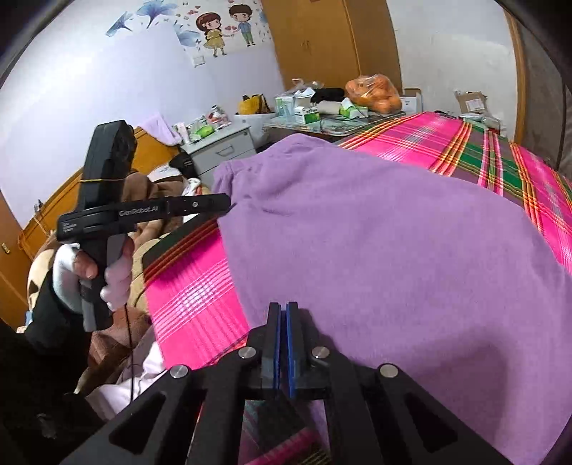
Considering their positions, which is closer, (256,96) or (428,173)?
(428,173)

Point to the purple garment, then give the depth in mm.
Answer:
[375, 250], 145 mm

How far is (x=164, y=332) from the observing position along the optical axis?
0.486ft

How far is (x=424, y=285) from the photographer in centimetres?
11.6

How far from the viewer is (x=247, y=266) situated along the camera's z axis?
165 mm

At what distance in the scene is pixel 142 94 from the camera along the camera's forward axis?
0.975 meters

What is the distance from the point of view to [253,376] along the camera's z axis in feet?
0.233

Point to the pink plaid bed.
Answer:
(465, 147)

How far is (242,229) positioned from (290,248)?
52 mm

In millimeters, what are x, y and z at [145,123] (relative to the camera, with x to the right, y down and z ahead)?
(-884, -818, 1021)

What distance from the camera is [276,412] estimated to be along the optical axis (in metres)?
0.096

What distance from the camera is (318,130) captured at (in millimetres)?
789

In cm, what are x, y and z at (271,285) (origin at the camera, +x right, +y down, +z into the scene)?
(-0.8, 2.3, 14.8)

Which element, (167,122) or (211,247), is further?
(167,122)

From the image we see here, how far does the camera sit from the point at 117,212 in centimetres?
13.6

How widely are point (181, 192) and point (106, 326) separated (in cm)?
96.6

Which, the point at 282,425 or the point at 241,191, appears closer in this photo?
the point at 282,425

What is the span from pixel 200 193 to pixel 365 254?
3.330ft

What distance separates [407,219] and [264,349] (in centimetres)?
14.2
